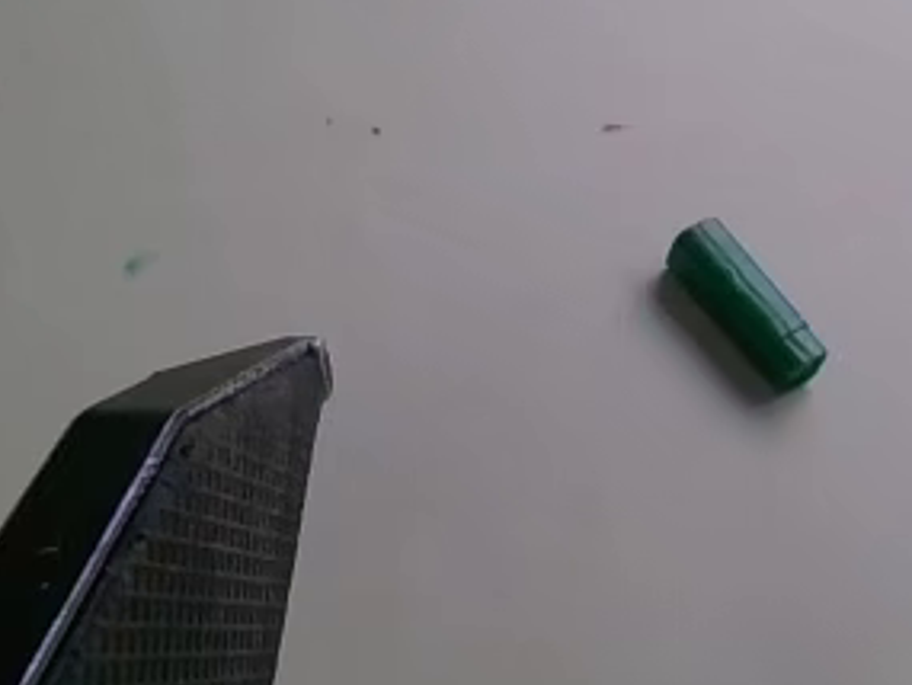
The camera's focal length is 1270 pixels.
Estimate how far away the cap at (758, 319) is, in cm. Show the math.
Physical size ≈ 3.4 cm
Endpoints: (680, 233), (812, 378)
Size in pixels = √((812 − 680)² + (378 − 233)²) = 196 px
Depth = focal length × physical size ÷ size in pixels = 1270 × 3.4 ÷ 196 = 22.0 cm
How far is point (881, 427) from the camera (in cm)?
21.1
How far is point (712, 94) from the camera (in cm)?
25.3
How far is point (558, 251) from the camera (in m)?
0.220
